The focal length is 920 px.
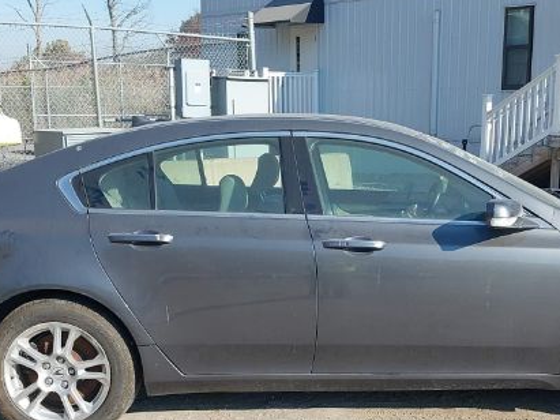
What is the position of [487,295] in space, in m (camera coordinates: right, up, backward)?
(1.01, -0.41, -4.43)

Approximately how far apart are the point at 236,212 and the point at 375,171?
0.72 meters

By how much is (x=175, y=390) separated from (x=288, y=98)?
54.9 ft

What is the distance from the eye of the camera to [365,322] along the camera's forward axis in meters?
4.45

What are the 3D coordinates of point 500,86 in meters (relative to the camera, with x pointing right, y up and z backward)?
(4.22, 2.35, -17.61)

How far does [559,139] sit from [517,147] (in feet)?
2.99

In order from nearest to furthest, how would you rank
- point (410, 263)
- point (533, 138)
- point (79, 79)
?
point (410, 263) → point (533, 138) → point (79, 79)

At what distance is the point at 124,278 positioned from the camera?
4.50 meters

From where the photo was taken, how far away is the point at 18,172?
15.6 feet

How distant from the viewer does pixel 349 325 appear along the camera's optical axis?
446 centimetres

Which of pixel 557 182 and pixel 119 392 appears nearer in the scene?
pixel 119 392

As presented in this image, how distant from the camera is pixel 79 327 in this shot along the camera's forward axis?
4523 millimetres

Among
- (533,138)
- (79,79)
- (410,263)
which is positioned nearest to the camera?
(410,263)

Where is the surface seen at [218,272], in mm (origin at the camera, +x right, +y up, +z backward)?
(-296, -303, -4484)

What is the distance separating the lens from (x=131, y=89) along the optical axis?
77.2 feet

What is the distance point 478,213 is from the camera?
14.8 feet

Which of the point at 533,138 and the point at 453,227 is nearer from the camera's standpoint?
the point at 453,227

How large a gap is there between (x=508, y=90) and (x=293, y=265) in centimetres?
1393

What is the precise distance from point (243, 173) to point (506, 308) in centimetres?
147

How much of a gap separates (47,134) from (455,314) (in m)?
7.04

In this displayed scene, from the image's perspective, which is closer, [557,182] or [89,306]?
[89,306]

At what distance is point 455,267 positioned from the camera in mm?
4423

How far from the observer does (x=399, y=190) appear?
461 centimetres
